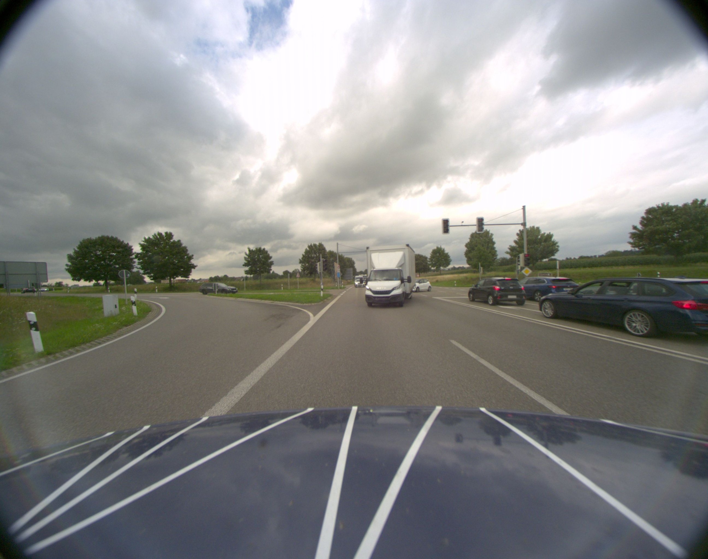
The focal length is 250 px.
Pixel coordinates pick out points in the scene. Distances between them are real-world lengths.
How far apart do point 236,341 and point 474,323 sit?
25.9ft

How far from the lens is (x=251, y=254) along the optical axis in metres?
50.0

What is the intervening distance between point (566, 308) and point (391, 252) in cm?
921

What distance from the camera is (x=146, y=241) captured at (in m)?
43.7

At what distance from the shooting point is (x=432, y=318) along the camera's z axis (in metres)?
10.2

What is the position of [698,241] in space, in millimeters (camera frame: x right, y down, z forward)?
(50278, -6001, 36451)

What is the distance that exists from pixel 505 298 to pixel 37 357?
1658cm

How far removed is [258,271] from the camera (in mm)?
49873

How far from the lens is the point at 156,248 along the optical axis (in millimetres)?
44372

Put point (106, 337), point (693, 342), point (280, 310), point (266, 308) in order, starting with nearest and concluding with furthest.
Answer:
point (693, 342), point (106, 337), point (280, 310), point (266, 308)

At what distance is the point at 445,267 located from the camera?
7238 cm

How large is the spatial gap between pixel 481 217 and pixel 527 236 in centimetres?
3742

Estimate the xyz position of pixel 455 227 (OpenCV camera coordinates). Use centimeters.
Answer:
(875, -481, 2170)

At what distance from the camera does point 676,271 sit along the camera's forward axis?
115 feet

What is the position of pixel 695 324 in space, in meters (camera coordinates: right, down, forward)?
(6.94, 0.87, 5.07)

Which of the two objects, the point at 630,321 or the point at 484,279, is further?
the point at 484,279

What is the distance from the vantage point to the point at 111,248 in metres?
49.5

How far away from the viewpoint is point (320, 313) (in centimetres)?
1222

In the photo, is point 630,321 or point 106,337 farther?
point 106,337

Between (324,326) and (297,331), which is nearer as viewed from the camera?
(297,331)

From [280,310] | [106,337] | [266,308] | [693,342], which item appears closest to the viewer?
[693,342]

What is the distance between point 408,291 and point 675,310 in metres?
10.7

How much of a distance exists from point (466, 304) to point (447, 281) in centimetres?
3956
